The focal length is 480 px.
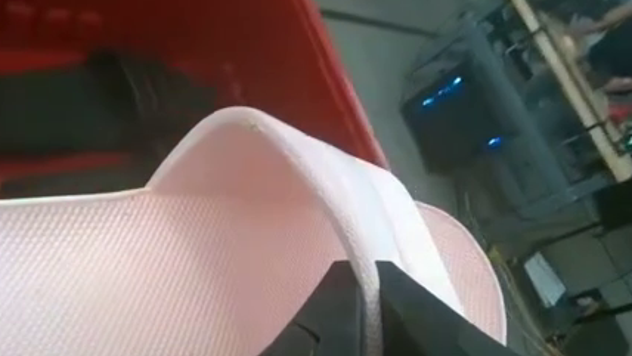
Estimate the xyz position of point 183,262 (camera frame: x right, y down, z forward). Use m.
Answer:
(-0.037, 0.023, 0.132)

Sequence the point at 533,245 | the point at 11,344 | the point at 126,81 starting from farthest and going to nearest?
the point at 533,245, the point at 126,81, the point at 11,344

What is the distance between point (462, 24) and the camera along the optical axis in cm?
297.9

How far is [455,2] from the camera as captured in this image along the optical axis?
451.7 cm

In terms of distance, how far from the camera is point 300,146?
0.395 feet

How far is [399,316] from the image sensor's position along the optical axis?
74mm

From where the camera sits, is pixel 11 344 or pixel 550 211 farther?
pixel 550 211

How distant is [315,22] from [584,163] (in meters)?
2.700

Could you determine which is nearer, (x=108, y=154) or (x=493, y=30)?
(x=108, y=154)

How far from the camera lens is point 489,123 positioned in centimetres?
266.3

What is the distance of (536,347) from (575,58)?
1.671 metres

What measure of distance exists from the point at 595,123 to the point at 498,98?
0.507 meters

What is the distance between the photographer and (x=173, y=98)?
1.740 feet

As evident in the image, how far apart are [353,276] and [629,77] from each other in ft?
10.975

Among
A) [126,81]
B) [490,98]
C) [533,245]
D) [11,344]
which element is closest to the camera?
[11,344]

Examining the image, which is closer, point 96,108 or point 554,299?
point 96,108

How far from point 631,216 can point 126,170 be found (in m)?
3.097

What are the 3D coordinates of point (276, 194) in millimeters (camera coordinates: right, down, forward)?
(-11, 5, 135)

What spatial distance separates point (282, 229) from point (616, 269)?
13.026 ft

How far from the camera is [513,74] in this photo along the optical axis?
2911 mm

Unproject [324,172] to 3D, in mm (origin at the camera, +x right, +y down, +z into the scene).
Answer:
(2, -1, 117)

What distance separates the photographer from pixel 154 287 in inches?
4.92

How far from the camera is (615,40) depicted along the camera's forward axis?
298.1 cm
